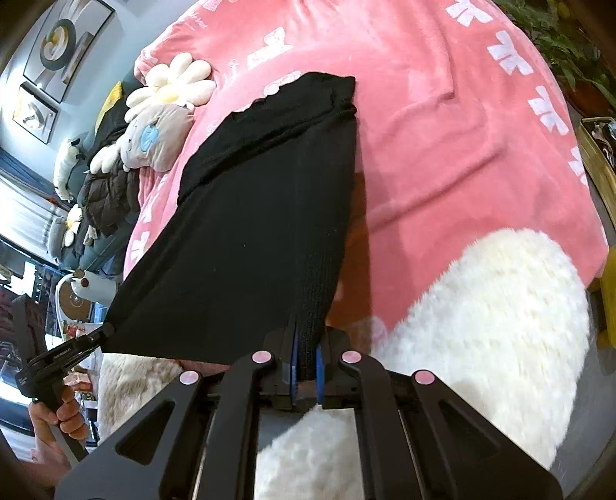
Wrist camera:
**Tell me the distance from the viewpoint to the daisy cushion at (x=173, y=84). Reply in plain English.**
The camera is 0.834m from the daisy cushion at (x=173, y=84).

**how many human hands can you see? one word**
One

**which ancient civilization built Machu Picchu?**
the Inca

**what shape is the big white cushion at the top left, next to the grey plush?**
like a daisy flower

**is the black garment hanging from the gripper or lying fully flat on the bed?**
partly lifted, held by the gripper

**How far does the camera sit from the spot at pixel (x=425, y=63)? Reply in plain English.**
The spot at pixel (x=425, y=63) sits about 0.327m away.

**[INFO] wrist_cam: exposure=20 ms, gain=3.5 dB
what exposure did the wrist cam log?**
The wrist cam logged an exposure of 20 ms.

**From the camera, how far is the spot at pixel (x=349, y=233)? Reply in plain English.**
About 0.263m from the camera.

